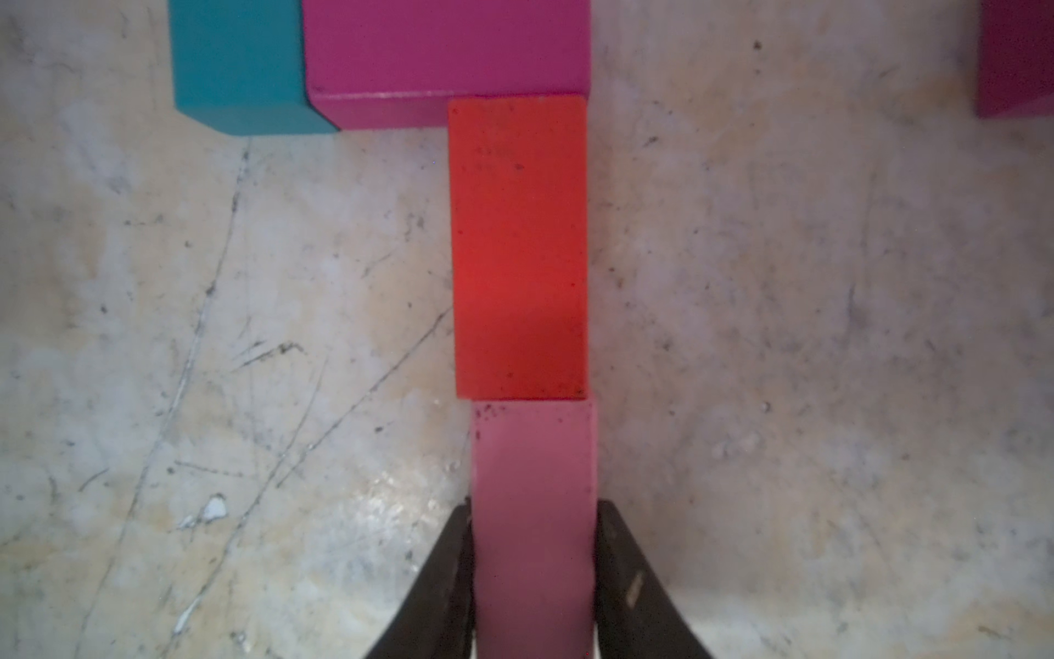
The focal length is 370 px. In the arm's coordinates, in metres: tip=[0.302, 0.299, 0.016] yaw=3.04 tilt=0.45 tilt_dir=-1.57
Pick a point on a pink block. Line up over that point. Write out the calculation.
Pink block: at (533, 513)
Going straight down, the gripper lands at: (530, 536)
Error right in the image ≈ 0.001 m
Error up in the image ≈ 0.011 m
Image right, in the arm's axes = (cos(yaw), sin(yaw)) = (cos(3.04), sin(3.04)) = (-0.995, 0.101)
Image up, in the arm's axes = (-sin(yaw), cos(yaw)) = (-0.101, -0.995)
Move = error right · image right + error up · image up = 0.001 · (-0.995, 0.101) + 0.011 · (-0.101, -0.995) = (-0.002, -0.011) m
Target = tip + move = (0.302, 0.299) + (-0.002, -0.011) = (0.300, 0.288) m
Distance to move = √((-0.002)² + (-0.011)²) = 0.011 m
Lined up to begin with (within 0.02 m)? 0.011 < 0.02, so yes
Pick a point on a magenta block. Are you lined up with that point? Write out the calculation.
Magenta block: at (445, 52)
Going straight down, the gripper lands at: (530, 536)
Error right in the image ≈ -0.018 m
Error up in the image ≈ 0.104 m
Image right, in the arm's axes = (cos(yaw), sin(yaw)) = (cos(3.04), sin(3.04)) = (-0.995, 0.101)
Image up, in the arm's axes = (-sin(yaw), cos(yaw)) = (-0.101, -0.995)
Move = error right · image right + error up · image up = -0.018 · (-0.995, 0.101) + 0.104 · (-0.101, -0.995) = (0.007, -0.105) m
Target = tip + move = (0.302, 0.299) + (0.007, -0.105) = (0.309, 0.194) m
Distance to move = √(0.007² + (-0.105)²) = 0.105 m
Lined up (within 0.02 m)? 0.105 ≥ 0.02, so no
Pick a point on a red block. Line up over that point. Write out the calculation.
Red block: at (518, 245)
Going straight down, the gripper lands at: (530, 536)
Error right in the image ≈ -0.003 m
Error up in the image ≈ 0.067 m
Image right, in the arm's axes = (cos(yaw), sin(yaw)) = (cos(3.04), sin(3.04)) = (-0.995, 0.101)
Image up, in the arm's axes = (-sin(yaw), cos(yaw)) = (-0.101, -0.995)
Move = error right · image right + error up · image up = -0.003 · (-0.995, 0.101) + 0.067 · (-0.101, -0.995) = (-0.004, -0.067) m
Target = tip + move = (0.302, 0.299) + (-0.004, -0.067) = (0.298, 0.232) m
Distance to move = √((-0.004)² + (-0.067)²) = 0.067 m
Lined up to begin with (within 0.02 m)? 0.067 ≥ 0.02, so no
